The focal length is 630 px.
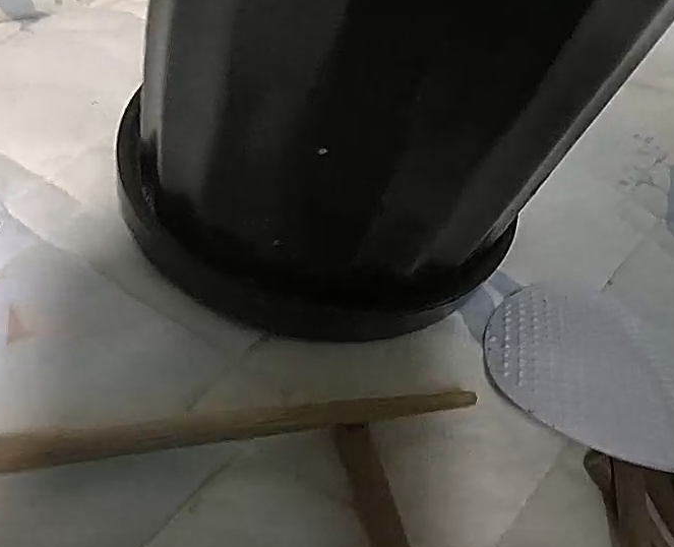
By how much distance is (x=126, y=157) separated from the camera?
154 mm

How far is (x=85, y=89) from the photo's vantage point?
0.183 meters

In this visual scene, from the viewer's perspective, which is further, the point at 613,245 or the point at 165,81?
the point at 613,245

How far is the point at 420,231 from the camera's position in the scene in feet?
0.422

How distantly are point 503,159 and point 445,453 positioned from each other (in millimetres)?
70

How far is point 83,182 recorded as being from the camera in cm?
16.2

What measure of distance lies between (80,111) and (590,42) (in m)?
0.145

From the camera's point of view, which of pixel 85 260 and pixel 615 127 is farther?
pixel 615 127

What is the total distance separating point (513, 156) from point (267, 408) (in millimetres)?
75

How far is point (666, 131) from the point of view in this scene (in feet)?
0.851

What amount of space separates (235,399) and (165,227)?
0.044 metres

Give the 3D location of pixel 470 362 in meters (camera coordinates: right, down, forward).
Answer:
(0.034, 0.023, 0.158)

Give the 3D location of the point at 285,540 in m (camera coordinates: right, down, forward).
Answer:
(-0.012, 0.054, 0.121)

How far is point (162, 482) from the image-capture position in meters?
0.122

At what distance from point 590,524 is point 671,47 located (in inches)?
9.87

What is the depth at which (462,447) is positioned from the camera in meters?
0.144

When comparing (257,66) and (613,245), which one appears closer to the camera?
(257,66)

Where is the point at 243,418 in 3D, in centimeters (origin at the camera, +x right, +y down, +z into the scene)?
(-2.1, 3.1, 13.5)

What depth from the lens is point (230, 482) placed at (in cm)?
12.6

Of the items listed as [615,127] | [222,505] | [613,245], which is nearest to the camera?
[222,505]

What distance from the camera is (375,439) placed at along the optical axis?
0.139 metres

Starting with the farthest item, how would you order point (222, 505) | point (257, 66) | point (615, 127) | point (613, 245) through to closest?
point (615, 127) > point (613, 245) > point (222, 505) > point (257, 66)

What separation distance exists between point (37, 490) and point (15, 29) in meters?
0.167
